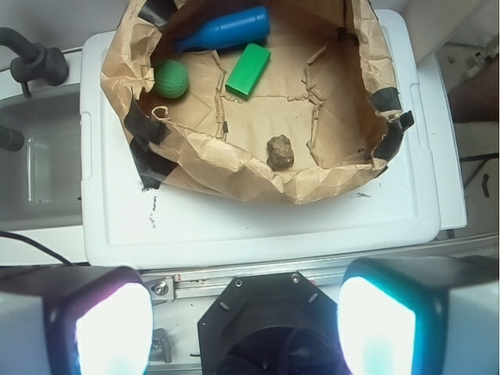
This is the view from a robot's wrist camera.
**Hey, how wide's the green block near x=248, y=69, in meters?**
0.031

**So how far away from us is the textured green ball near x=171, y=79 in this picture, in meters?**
0.276

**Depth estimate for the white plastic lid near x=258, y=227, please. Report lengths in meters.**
0.289

